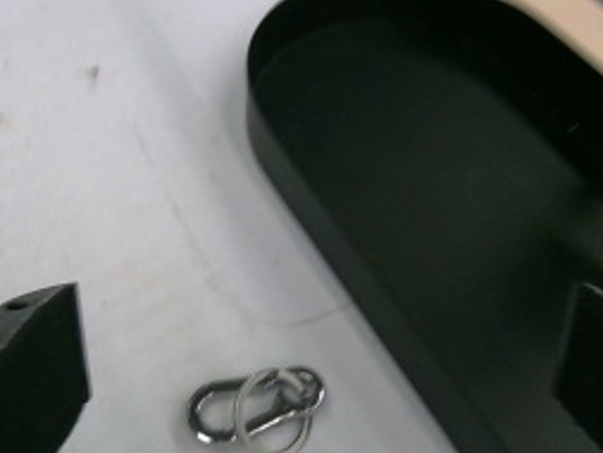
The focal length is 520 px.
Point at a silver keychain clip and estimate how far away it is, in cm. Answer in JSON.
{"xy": [296, 401], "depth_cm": 17.8}
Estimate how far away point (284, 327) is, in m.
0.20
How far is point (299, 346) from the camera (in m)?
0.20
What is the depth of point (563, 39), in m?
0.25
